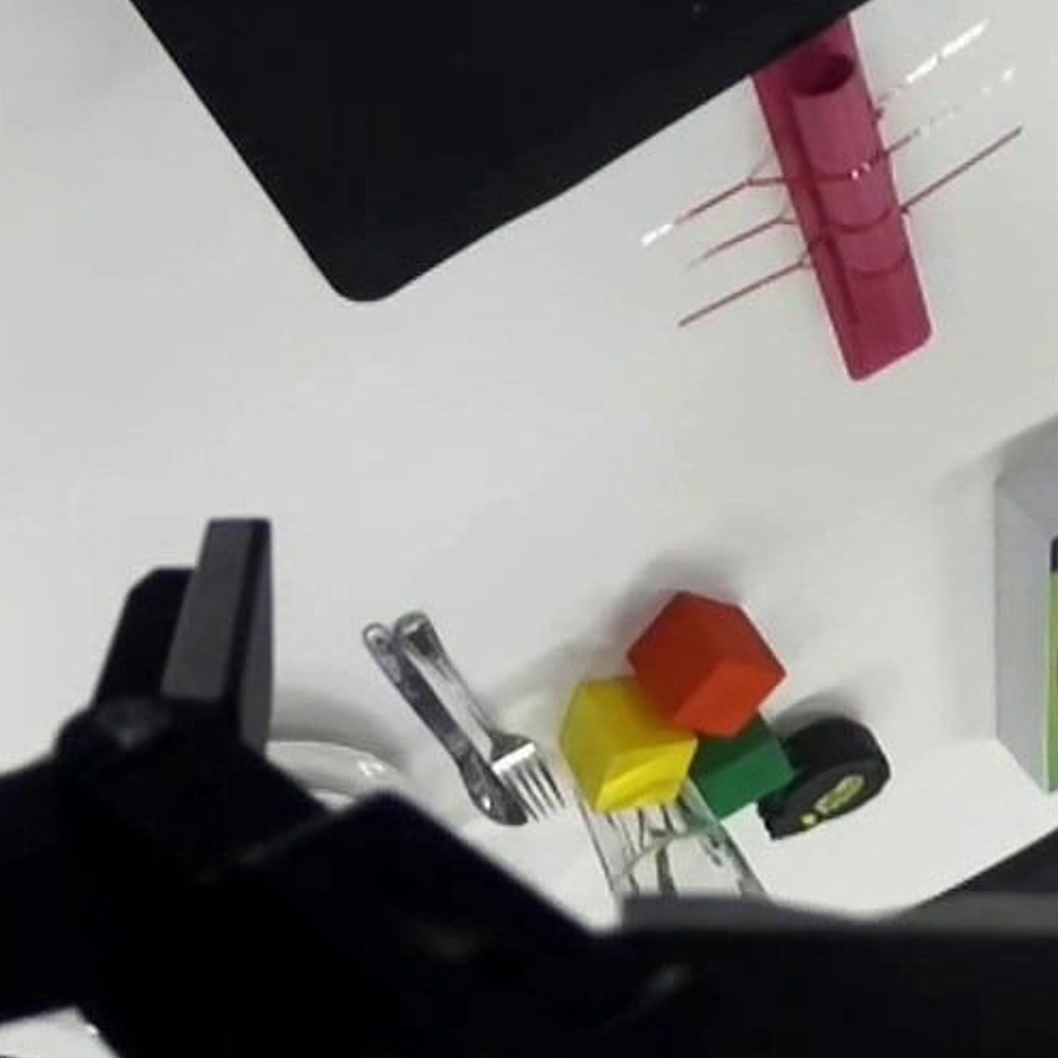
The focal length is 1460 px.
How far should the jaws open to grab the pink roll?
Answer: 4.1 centimetres
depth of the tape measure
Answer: 85.0 centimetres
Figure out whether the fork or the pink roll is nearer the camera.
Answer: the pink roll
